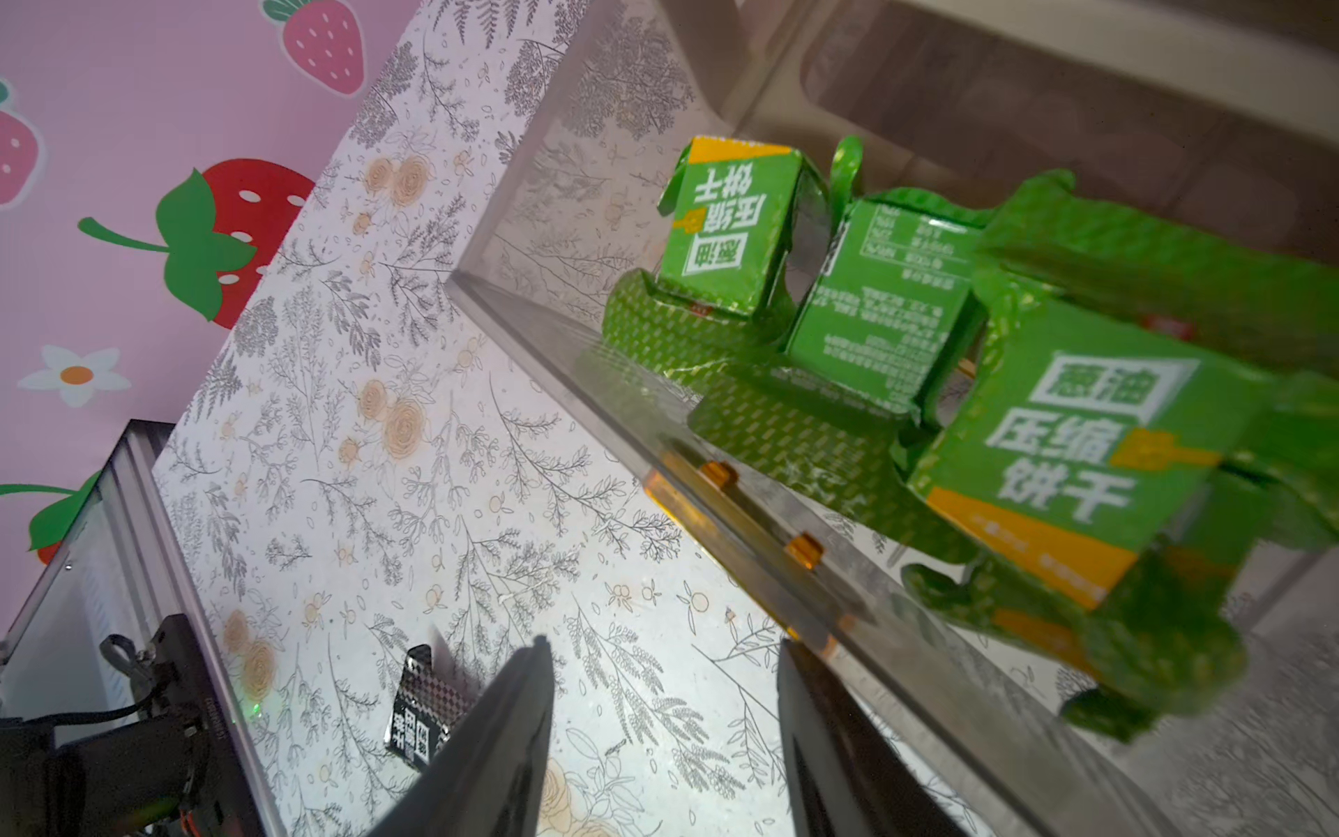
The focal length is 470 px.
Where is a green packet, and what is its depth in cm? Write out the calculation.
Location: (746, 190)
Opposite edges: (730, 313), (753, 142)
Apparent size = √((753 − 730)² + (313 − 142)²) = 173 px
Actual size ≈ 4.5 cm
Depth = focal length × actual size / apparent size = 470 × 4.5 / 173 = 12.2 cm
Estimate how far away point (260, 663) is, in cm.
34.2
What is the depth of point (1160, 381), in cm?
7.8
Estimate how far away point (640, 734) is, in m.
0.23
